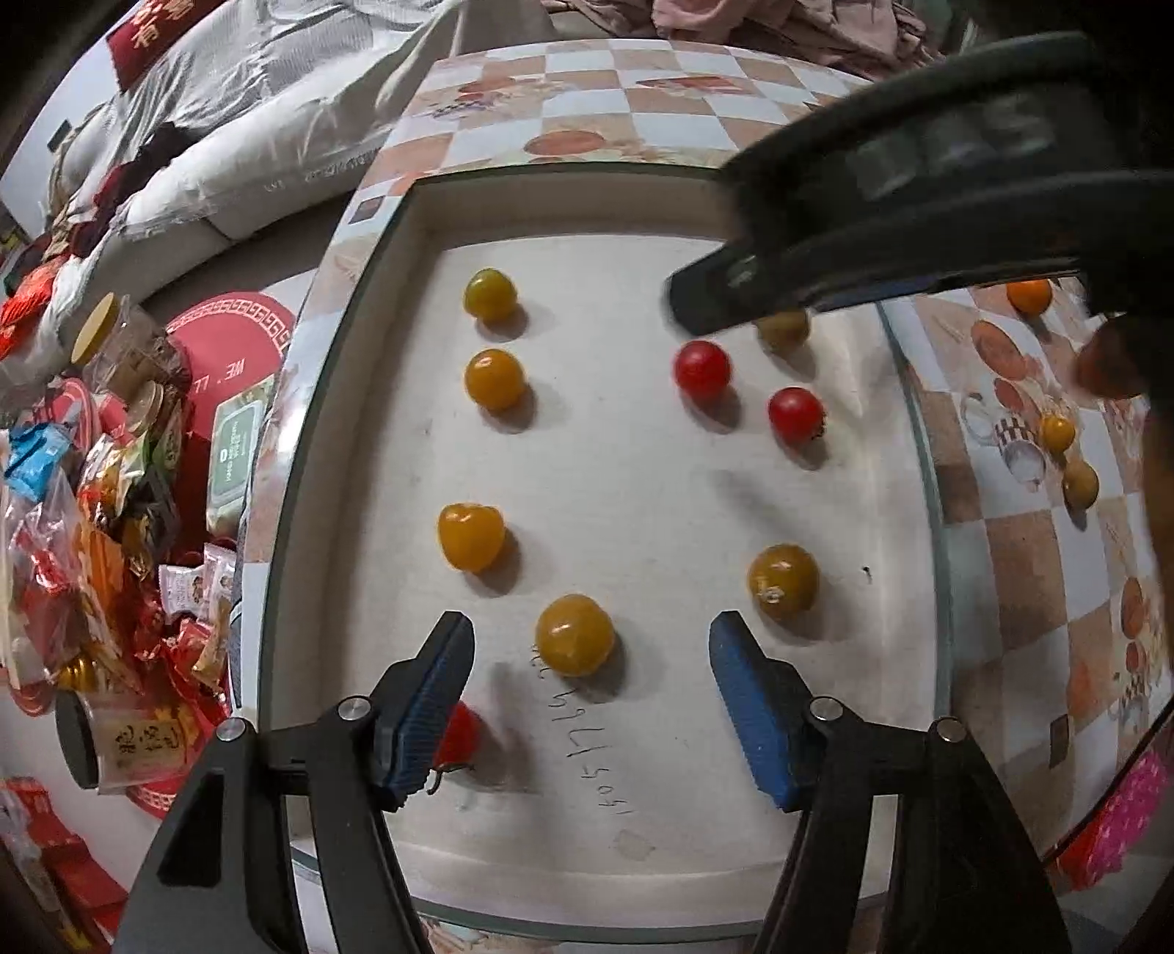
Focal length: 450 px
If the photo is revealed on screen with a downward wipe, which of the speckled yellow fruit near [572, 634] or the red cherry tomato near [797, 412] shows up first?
the red cherry tomato
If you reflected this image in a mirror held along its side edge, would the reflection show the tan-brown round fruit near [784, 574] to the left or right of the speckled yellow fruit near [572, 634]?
left
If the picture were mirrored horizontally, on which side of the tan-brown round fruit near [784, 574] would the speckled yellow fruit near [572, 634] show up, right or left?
right
